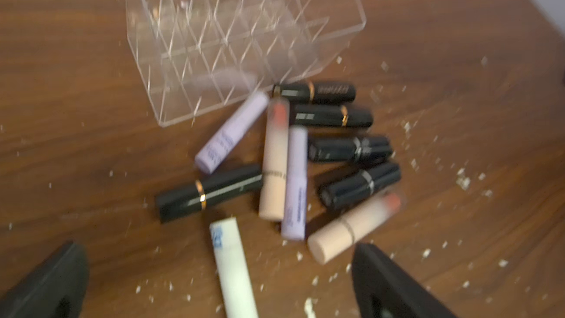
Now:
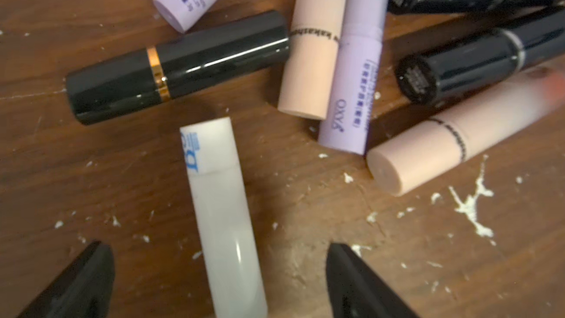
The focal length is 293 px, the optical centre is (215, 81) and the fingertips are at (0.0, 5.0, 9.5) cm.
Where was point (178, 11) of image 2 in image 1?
[209, 164]
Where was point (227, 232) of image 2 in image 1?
[237, 284]
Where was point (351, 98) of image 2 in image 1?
[295, 207]
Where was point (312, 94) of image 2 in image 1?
[275, 206]
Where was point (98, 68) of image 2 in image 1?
[171, 192]
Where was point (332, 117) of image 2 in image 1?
[286, 218]
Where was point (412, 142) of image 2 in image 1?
[328, 232]
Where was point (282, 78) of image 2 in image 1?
[259, 197]
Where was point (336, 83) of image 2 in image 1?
[287, 200]
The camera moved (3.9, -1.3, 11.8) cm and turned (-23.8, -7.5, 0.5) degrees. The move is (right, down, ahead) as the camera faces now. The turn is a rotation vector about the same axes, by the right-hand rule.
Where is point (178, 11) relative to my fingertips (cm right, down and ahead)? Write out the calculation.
Match in image 1: (209, 164)
Lens distortion: small
Without the rotation = (209, 164) rotated by (23.8, 7.5, -0.5) degrees = (248, 40)
Shift in x = 248 - 178 = 70 px
Pixels from centre = 248 - 215 = 33 px
Depth = (focal length * move right - pixels from centre * move ahead) / shift = (293 * 3.9 - 33 * 11.8) / 70 = (1142.7 - 389.4) / 70 = 753.3 / 70 = 10.8 cm
Right of the camera ≈ -1.3 cm
Down from the camera ≈ -2.4 cm
From the fingertips = (right, down, depth) - fingertips = (-1.3, -2.4, 10.8) - (0.0, 5.0, 9.5) = (-1.3, -7.4, 1.3) cm
Would closing now pinch that exact spot? no
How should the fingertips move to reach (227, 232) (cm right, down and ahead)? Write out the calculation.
Match in image 1: (237, 284)
Lens distortion: small, but non-square pixels can throw off triangulation
Depth ≈ 10.2 cm
Right of the camera ≈ 0.4 cm
Down from the camera ≈ 4.9 cm
From the fingertips = (right, down, depth) - fingertips = (0.4, 4.9, 10.2) - (0.0, 5.0, 9.5) = (0.4, -0.1, 0.7) cm
Would closing now pinch that exact spot? maybe
